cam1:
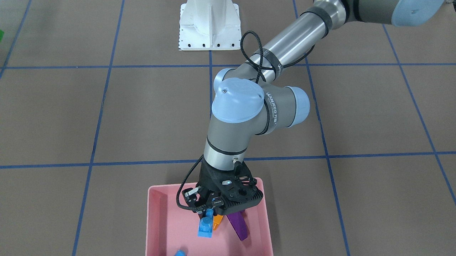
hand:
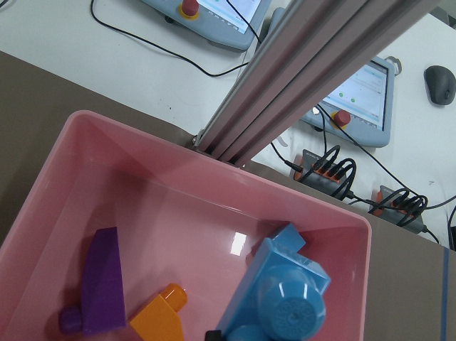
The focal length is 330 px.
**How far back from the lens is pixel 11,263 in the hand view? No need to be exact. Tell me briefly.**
Looks like 26 cm.

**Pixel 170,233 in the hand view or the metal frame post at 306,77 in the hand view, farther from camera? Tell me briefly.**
Pixel 170,233 in the hand view, by depth.

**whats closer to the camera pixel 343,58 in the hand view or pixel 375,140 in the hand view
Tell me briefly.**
Looks like pixel 343,58 in the hand view.

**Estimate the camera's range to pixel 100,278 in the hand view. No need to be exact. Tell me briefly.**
Roughly 32 cm from the viewpoint.

